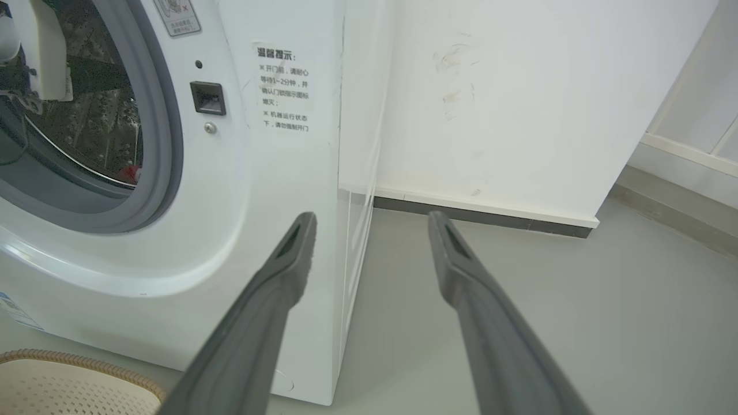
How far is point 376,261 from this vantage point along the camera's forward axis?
0.747 m

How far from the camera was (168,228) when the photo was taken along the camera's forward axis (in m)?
0.287

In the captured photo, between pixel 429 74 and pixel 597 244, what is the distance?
2.424 feet

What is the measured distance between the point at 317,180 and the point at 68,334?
1.950 ft

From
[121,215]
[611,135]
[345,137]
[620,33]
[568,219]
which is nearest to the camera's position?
[345,137]

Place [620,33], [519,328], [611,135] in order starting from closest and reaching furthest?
[519,328] < [620,33] < [611,135]

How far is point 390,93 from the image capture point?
29.23 inches

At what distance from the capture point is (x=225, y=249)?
0.266 meters

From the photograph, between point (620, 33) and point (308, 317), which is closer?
point (308, 317)

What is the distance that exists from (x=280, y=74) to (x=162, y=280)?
300 mm

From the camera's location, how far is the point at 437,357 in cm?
54.8

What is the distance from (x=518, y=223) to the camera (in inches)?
35.01

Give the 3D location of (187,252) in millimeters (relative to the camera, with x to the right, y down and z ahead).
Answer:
(-193, 52, 302)

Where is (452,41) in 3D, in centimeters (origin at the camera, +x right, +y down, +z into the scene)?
(19.9, -38.1, 65.9)

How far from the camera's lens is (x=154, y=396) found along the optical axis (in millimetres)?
330

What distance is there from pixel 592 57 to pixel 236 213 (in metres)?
0.812

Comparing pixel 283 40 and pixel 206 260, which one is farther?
pixel 206 260

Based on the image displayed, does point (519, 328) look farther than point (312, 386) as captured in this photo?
No

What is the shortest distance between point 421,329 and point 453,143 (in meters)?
0.493

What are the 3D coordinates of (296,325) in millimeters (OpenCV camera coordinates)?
(-79, 135, 314)

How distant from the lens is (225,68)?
0.188 meters

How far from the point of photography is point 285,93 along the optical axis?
6.73 inches

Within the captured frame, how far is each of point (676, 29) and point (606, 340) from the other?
0.695 metres
